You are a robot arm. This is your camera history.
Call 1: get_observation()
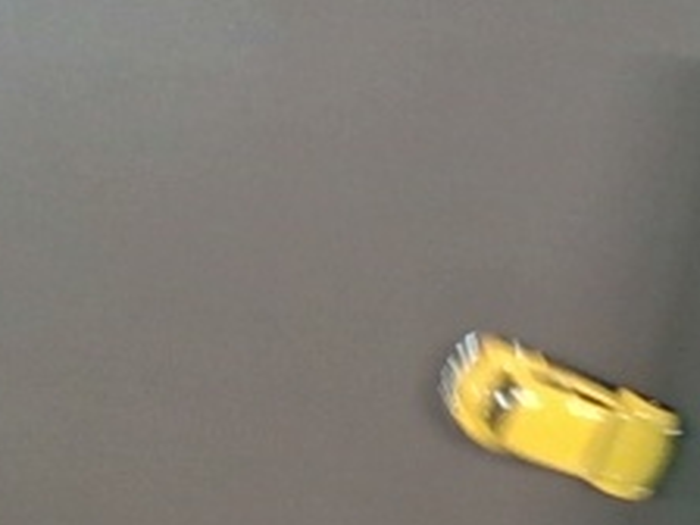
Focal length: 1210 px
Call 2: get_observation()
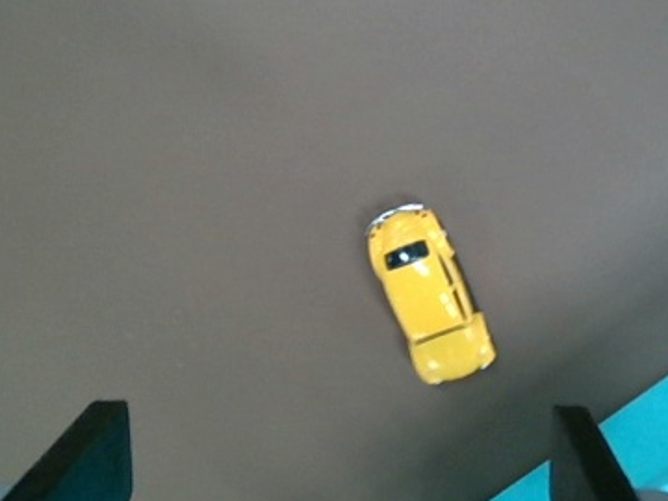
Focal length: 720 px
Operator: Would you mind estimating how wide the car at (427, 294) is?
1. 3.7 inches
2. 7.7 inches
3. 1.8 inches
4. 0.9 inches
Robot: 3
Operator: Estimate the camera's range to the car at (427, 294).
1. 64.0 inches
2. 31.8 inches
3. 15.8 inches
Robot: 3
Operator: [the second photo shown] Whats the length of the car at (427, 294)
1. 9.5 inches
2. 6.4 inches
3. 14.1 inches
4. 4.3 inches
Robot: 4
